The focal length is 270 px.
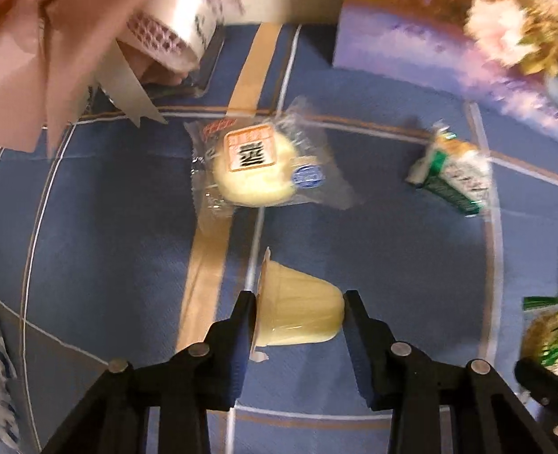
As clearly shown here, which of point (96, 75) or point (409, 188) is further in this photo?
point (409, 188)

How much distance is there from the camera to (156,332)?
0.174 metres

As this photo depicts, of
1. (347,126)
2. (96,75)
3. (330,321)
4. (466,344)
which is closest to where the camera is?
(330,321)

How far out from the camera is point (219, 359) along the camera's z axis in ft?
0.241

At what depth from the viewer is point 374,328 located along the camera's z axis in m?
0.086

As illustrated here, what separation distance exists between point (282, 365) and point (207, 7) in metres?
0.221

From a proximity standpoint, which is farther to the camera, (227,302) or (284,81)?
(284,81)

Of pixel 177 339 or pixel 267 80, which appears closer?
pixel 177 339

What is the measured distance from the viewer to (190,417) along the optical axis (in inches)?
1.95

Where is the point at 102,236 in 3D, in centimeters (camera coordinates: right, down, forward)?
(-14.9, 0.8, 19.6)

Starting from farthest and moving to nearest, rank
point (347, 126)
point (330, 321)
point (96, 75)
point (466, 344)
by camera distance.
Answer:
1. point (347, 126)
2. point (466, 344)
3. point (96, 75)
4. point (330, 321)

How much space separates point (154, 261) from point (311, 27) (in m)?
0.296

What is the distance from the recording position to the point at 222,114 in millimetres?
222

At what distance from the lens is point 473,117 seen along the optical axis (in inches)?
8.47

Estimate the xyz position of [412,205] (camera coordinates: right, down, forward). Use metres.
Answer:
(0.102, -0.017, 0.192)

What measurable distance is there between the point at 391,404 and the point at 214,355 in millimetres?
54

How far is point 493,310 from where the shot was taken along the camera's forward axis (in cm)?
16.4

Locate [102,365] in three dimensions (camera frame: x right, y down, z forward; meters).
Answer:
(-0.145, 0.111, 0.166)

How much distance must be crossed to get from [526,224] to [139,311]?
1.137ft

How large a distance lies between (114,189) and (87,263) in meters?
0.069

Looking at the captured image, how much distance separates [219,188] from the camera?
6.51 inches

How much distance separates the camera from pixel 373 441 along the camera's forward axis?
0.145 meters

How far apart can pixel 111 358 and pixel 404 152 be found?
0.291 metres
